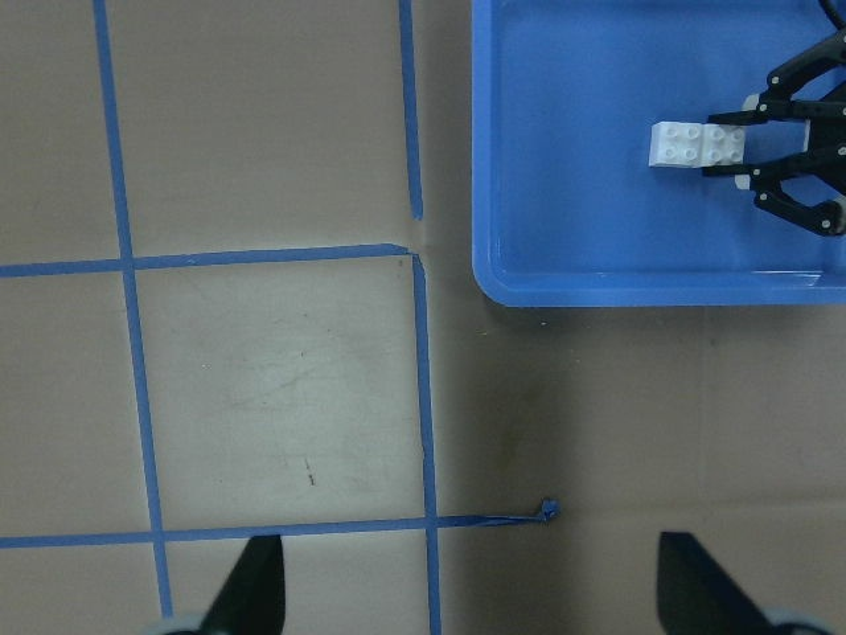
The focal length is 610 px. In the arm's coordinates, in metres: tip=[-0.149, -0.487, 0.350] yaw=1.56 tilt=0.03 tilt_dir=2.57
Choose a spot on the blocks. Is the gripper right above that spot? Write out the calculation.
Blocks: at (688, 144)
Spot straight below the gripper: (438, 349)
Offset right in the picture ≈ 0.196 m
Offset up in the picture ≈ 0.159 m
Picture right, in the arm's axes = (cos(yaw), sin(yaw)) = (cos(1.56), sin(1.56)) = (0.011, 1.000)
Picture up, in the arm's axes = (-sin(yaw), cos(yaw)) = (-1.000, 0.011)
Move = offset right × picture right + offset up × picture up = 0.196 × (0.011, 1.000) + 0.159 × (-1.000, 0.011) = (-0.157, 0.198) m
New position = tip + move = (-0.149, -0.487) + (-0.157, 0.198) = (-0.306, -0.289) m
Distance to move = √((-0.157)² + 0.198²) = 0.253 m
Lined up (within 0.02 m)? 0.253 ≥ 0.02, so no
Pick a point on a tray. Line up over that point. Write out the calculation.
Tray: at (633, 285)
Spot straight below the gripper: (438, 349)
Offset right in the picture ≈ 0.155 m
Offset up in the picture ≈ 0.052 m
Picture right, in the arm's axes = (cos(yaw), sin(yaw)) = (cos(1.56), sin(1.56)) = (0.011, 1.000)
Picture up, in the arm's axes = (-sin(yaw), cos(yaw)) = (-1.000, 0.011)
Move = offset right × picture right + offset up × picture up = 0.155 × (0.011, 1.000) + 0.052 × (-1.000, 0.011) = (-0.050, 0.156) m
New position = tip + move = (-0.149, -0.487) + (-0.050, 0.156) = (-0.199, -0.331) m
Distance to move = √((-0.050)² + 0.156²) = 0.164 m
Lined up before the move (within 0.02 m)? 0.164 ≥ 0.02, so no
